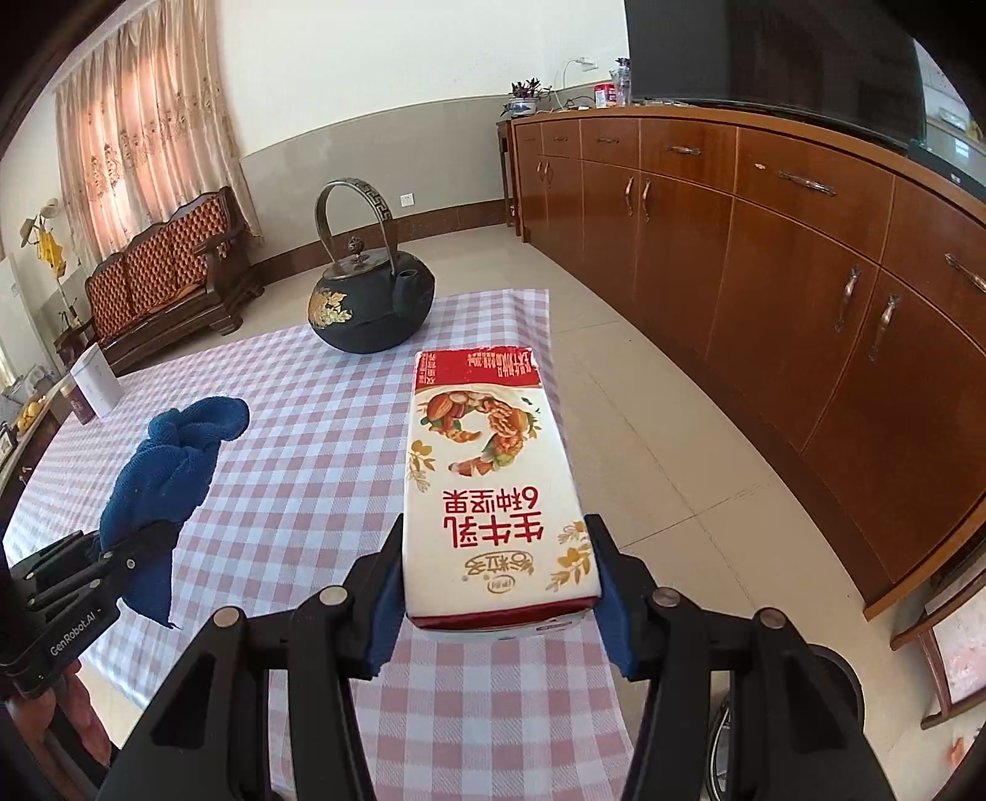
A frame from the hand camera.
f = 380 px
Q: Tell me if the milk carton is wider than 2 centimetres. Reply YES or NO.
A: YES
Q: How far does the milk carton lie from the point of view of this shot? Measure in centimetres. Roughly is fine. Number only.
A: 11
